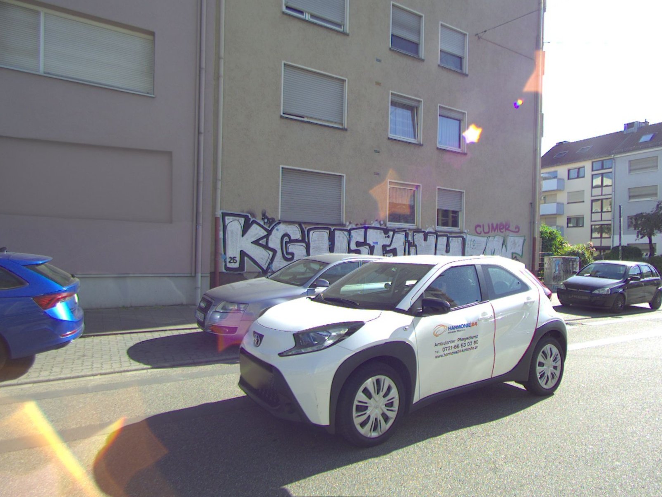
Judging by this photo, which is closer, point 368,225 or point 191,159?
point 191,159

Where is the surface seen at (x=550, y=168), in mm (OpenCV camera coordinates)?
(27405, -9544, 50803)

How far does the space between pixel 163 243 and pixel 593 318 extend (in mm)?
10500

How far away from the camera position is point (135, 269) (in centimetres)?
936

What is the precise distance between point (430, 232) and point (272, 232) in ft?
18.9

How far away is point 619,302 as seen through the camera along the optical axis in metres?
13.1

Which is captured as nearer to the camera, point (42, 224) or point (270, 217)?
point (42, 224)

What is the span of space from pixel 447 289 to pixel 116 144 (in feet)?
27.3

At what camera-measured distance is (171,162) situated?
9.73 metres

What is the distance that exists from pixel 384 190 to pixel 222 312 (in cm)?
805

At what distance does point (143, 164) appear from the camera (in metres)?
9.59

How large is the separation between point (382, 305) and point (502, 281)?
4.53 feet

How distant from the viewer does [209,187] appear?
10.2m

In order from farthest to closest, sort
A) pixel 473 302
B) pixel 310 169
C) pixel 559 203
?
1. pixel 559 203
2. pixel 310 169
3. pixel 473 302

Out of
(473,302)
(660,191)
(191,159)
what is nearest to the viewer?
(473,302)

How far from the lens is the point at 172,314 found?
8.41 meters

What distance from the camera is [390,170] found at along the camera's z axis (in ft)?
42.9

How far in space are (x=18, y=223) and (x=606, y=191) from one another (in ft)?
170

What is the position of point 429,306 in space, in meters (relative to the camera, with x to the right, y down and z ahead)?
(0.88, 0.50, 3.66)

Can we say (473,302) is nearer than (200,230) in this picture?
Yes

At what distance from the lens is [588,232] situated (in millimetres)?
46452

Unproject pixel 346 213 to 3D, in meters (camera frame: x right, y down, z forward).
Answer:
(0.48, -1.00, 12.30)

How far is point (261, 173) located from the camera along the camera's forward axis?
1090 centimetres
